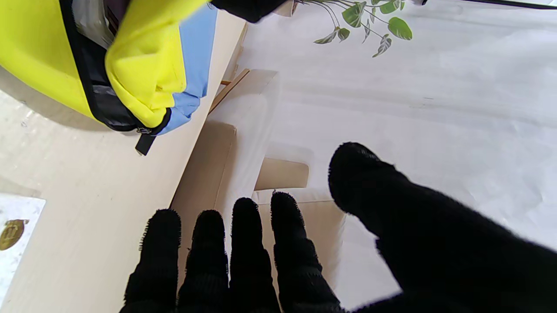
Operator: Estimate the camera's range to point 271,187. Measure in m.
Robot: Approx. 0.576 m.
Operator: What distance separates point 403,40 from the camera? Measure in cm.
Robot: Approx. 78.0 cm.
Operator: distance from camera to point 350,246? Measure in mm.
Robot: Approx. 496 mm.
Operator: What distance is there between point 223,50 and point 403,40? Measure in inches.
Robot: Approx. 23.8 in.
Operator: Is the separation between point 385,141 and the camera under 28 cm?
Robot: No.
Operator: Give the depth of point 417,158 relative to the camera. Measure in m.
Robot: Approx. 0.560 m.
